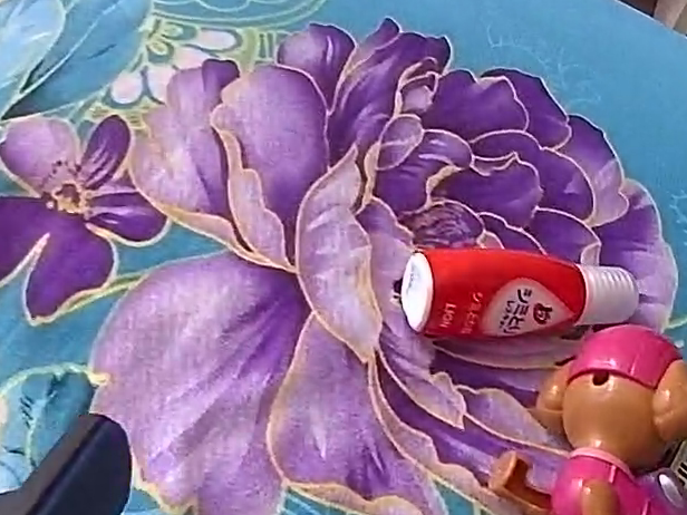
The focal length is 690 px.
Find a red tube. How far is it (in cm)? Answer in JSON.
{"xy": [455, 291], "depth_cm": 18.7}
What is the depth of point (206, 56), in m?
0.25
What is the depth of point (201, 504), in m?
0.15
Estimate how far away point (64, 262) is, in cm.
17.9
